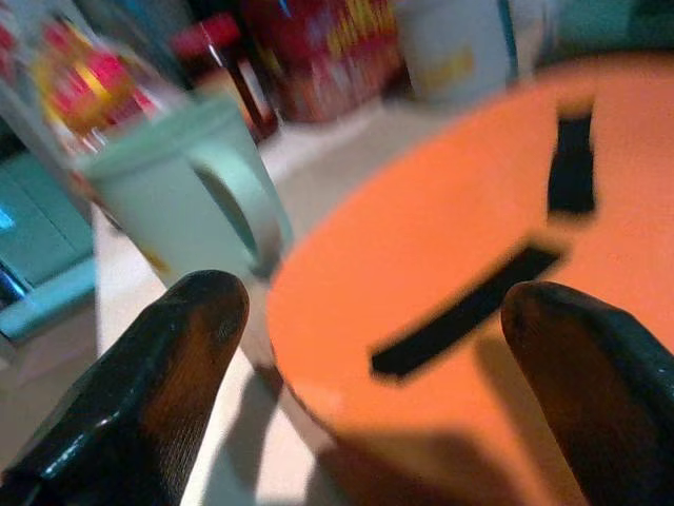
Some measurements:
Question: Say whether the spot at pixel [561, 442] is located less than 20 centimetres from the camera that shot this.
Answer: yes

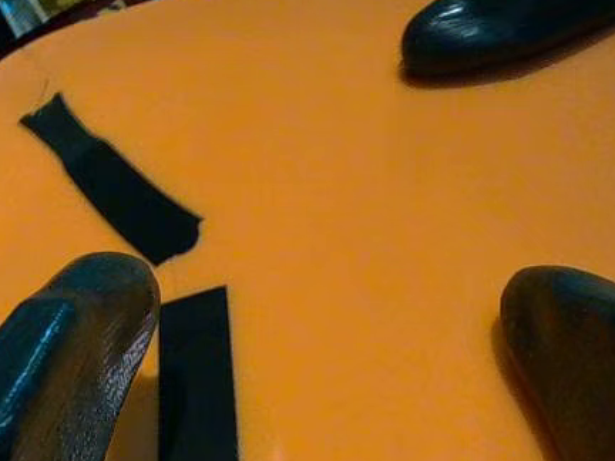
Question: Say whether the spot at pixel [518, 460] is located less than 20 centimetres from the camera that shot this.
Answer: yes

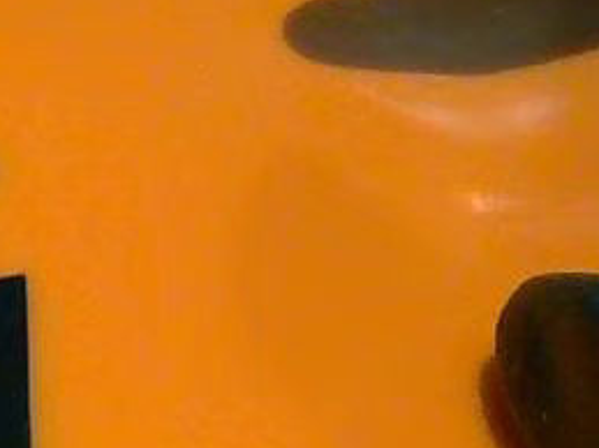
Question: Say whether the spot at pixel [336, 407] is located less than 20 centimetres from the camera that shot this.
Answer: yes

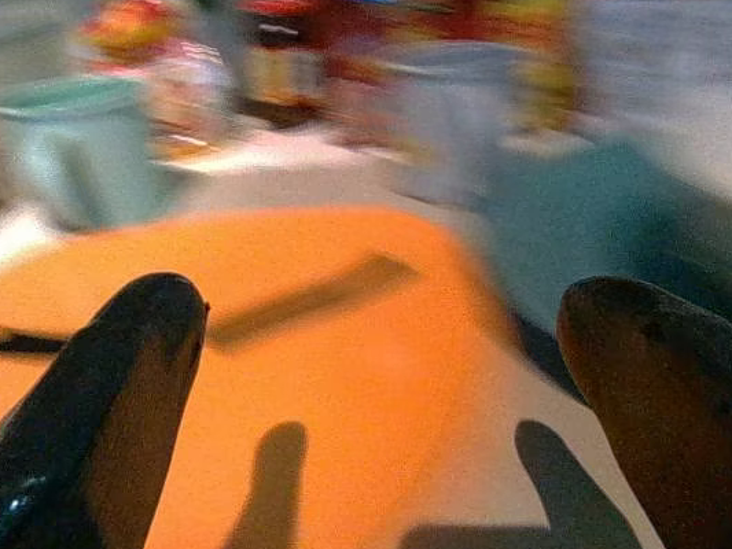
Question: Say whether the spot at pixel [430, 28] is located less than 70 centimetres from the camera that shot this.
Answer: yes

